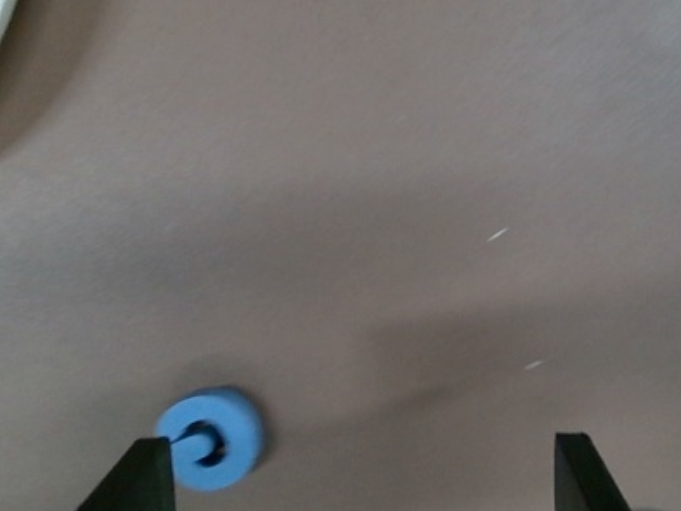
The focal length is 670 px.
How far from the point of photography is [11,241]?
23.2cm

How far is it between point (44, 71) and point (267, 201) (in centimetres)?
8.4

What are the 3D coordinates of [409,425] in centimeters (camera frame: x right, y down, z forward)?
(2.3, 5.4, 21.8)

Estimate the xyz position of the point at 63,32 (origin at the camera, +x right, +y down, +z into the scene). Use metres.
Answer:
(-0.088, -0.072, 0.218)

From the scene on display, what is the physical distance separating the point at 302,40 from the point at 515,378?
0.125 m

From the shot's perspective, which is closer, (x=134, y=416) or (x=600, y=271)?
(x=600, y=271)

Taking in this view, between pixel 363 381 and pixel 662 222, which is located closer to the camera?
pixel 662 222

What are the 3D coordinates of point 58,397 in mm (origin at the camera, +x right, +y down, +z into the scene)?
(-94, 47, 238)

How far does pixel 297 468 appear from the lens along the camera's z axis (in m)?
0.227

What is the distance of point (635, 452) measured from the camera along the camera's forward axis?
0.207 meters

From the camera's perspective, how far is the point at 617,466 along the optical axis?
8.21 inches

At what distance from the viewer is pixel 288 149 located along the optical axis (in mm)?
212

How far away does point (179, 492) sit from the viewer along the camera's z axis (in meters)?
0.236

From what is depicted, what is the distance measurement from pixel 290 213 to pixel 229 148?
0.093 feet

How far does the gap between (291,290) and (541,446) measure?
9.3 cm

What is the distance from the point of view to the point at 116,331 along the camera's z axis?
0.230 metres

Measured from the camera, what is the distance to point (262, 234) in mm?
217

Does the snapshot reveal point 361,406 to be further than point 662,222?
Yes

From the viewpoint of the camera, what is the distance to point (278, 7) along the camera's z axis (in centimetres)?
20.5

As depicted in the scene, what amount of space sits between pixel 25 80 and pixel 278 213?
0.093 metres

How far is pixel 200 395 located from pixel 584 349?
0.122 metres
